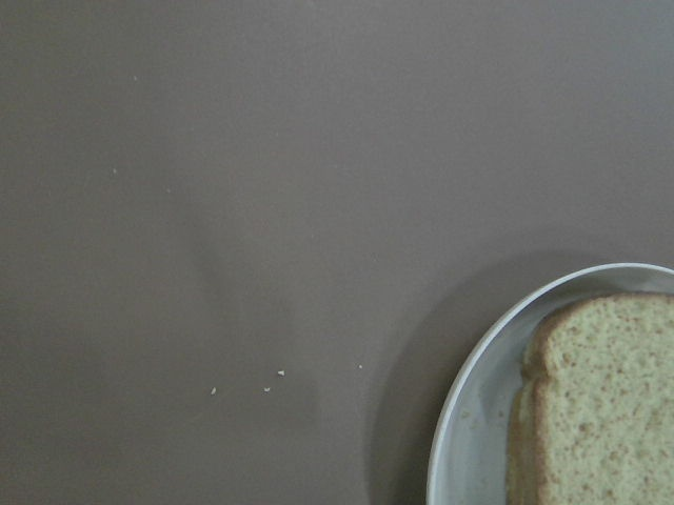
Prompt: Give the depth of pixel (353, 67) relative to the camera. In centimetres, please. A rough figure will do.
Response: 23

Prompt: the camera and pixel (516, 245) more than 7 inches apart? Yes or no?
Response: Yes.

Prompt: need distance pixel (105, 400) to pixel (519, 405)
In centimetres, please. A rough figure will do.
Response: 17

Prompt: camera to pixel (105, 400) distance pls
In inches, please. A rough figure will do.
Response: 8

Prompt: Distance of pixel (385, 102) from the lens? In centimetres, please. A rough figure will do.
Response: 23

